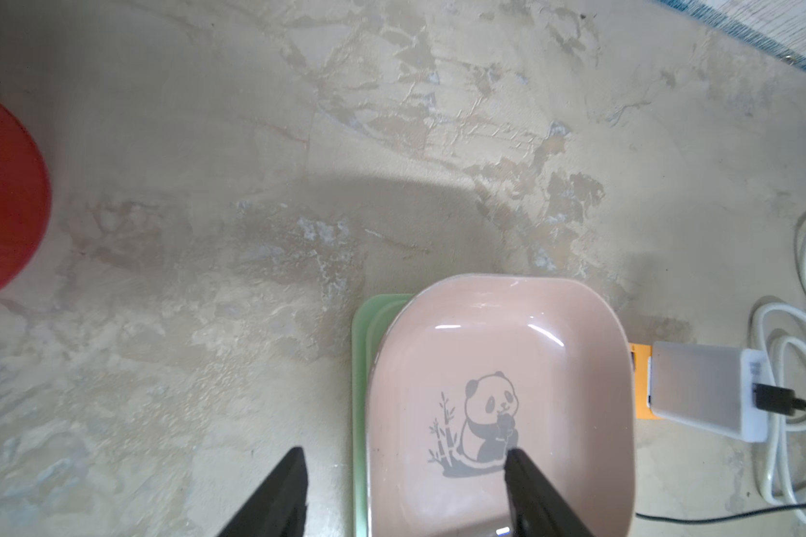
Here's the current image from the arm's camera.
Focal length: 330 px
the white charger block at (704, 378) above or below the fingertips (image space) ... above
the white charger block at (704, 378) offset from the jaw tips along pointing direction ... 4 in
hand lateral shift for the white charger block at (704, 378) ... right 8 in
